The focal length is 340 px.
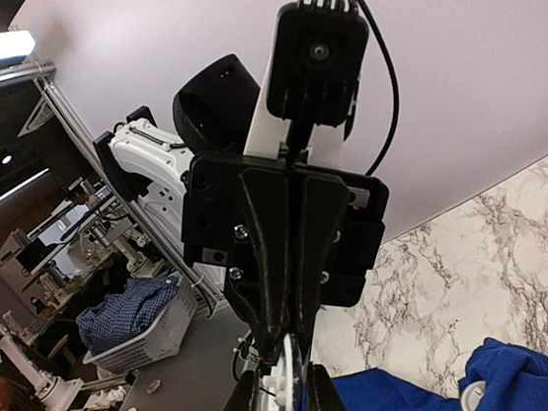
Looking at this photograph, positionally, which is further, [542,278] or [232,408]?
[542,278]

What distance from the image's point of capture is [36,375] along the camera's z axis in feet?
2.489

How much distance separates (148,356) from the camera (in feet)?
2.387

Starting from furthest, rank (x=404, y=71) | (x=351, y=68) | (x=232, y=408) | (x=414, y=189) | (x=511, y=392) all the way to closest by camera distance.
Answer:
(x=414, y=189)
(x=404, y=71)
(x=511, y=392)
(x=351, y=68)
(x=232, y=408)

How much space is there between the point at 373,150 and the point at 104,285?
3128mm

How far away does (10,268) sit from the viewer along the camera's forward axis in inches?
104.98

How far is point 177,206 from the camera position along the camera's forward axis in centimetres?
46.9

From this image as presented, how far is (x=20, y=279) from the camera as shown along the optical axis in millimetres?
2693

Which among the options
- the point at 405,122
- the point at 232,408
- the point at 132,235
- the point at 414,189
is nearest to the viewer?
the point at 232,408

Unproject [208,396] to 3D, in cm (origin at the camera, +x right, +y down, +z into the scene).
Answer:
(-11.7, 33.9, 53.3)

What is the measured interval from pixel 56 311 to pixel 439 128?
10.114 feet

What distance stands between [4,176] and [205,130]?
5119mm

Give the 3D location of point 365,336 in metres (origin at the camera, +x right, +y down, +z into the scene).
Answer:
(0.133, 0.188, 0.455)

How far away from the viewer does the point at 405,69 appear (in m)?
0.552

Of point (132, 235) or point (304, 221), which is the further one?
point (132, 235)

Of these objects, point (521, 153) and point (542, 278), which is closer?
point (542, 278)

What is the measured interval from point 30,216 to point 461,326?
4.909 m

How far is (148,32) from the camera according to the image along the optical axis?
1.922ft

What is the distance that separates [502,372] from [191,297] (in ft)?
2.493

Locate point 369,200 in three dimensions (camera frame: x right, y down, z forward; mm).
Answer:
(50, -3, 173)

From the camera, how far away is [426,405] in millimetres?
286

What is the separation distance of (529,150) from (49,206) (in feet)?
16.468

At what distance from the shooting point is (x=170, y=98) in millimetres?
640
